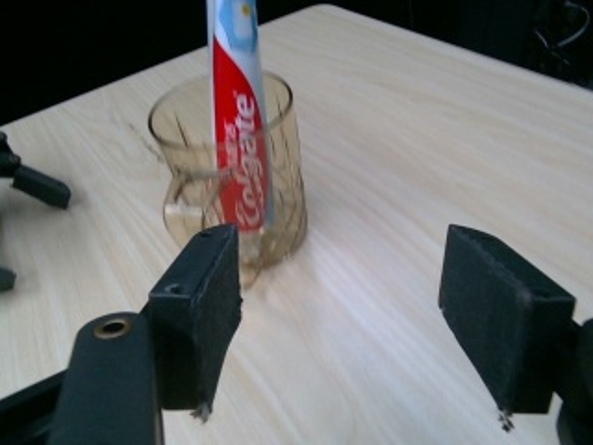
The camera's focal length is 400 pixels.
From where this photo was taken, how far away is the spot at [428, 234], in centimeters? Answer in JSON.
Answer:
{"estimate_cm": 26.6}
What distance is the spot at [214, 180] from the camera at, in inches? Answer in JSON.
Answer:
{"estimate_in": 7.7}
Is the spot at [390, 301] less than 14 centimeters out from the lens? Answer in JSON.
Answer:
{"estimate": false}
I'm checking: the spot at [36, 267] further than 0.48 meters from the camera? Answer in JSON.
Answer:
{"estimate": false}
